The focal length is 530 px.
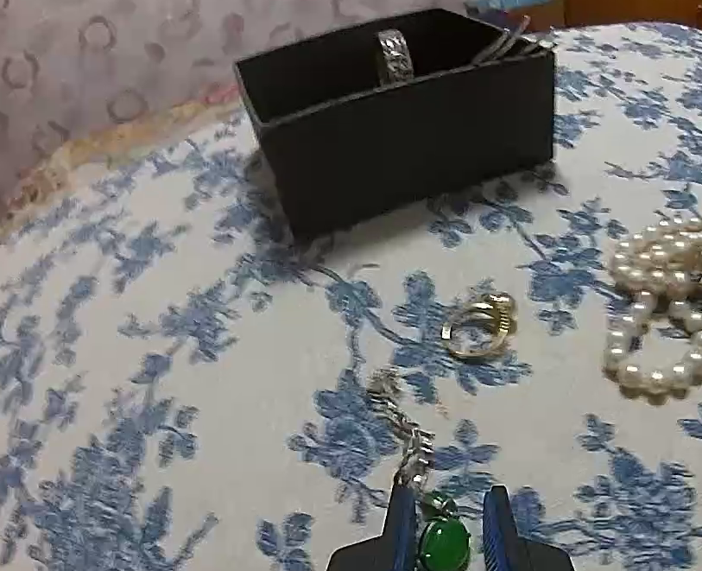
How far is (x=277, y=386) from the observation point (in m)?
0.173

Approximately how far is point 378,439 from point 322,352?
4.2 cm

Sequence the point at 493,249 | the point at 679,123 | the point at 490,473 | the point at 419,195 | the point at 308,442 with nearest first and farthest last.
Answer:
1. the point at 490,473
2. the point at 308,442
3. the point at 493,249
4. the point at 419,195
5. the point at 679,123

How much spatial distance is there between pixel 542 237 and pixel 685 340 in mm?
71

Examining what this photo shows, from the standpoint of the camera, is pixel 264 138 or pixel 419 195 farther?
pixel 419 195

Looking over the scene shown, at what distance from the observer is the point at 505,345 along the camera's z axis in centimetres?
16.3

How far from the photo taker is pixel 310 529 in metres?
0.131

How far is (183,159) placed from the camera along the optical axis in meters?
0.345

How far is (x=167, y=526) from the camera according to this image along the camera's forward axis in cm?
14.2

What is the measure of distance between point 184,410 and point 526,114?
18.3cm

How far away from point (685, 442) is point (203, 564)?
140mm

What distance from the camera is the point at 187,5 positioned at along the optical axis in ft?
5.758

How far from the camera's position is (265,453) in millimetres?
154

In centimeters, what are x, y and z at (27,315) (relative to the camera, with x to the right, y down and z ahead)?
(-18.2, 0.9, 25.7)

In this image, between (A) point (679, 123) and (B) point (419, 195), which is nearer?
(B) point (419, 195)

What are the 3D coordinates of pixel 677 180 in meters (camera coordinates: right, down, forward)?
(0.148, -0.055, 0.212)

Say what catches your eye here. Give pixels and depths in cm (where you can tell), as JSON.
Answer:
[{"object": "pearl necklace", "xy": [681, 316]}, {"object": "gold ring", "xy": [480, 324]}, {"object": "silver bangle", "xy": [395, 54]}, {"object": "chain necklace", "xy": [414, 457]}, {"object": "black jewelry box", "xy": [402, 115], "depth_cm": 20.4}]

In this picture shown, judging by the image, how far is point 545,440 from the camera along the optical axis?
0.439 feet
